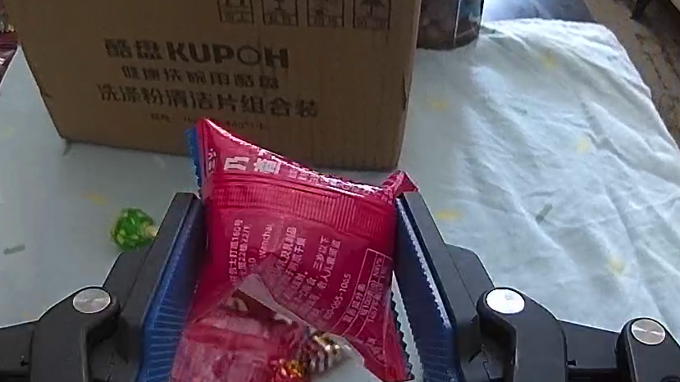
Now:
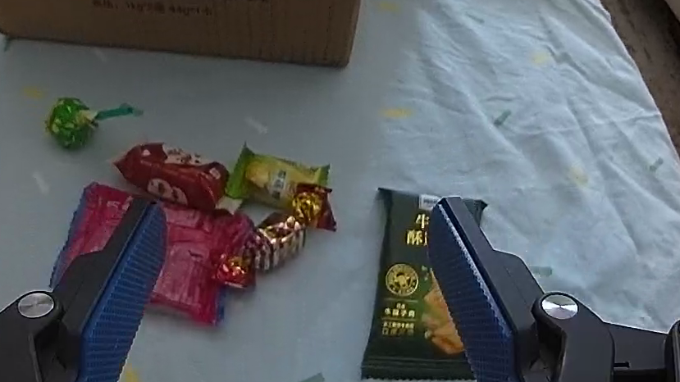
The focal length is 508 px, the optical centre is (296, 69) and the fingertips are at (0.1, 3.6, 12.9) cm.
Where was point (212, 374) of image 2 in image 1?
out of view
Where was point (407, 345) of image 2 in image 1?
out of view
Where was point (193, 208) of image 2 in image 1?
[253, 317]
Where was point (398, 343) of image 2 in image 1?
out of view
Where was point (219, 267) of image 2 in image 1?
[277, 371]
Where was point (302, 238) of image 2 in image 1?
[354, 344]
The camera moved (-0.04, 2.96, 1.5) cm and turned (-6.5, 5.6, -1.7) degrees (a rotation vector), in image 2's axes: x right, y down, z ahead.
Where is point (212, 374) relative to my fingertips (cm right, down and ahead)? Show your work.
In image 1: out of view, so can't triangulate
Estimated depth ≈ 16.7 cm
Right of the camera ≈ -3.2 cm
Down from the camera ≈ 11.7 cm
From the fingertips = (right, down, depth) − fingertips = (-3.2, 11.7, 16.7) − (0.1, 3.6, 12.9) = (-3.3, 8.1, 3.8) cm
Between the fingers? no
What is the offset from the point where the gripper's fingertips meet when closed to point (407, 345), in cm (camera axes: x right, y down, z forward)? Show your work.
In image 1: out of view, so can't triangulate
Estimated depth ≈ 17.2 cm
Right of the camera ≈ 4.3 cm
Down from the camera ≈ 10.7 cm
From the fingertips = (right, down, depth) − fingertips = (4.3, 10.7, 17.2) − (0.1, 3.6, 12.9) = (4.2, 7.1, 4.3) cm
Between the fingers? no
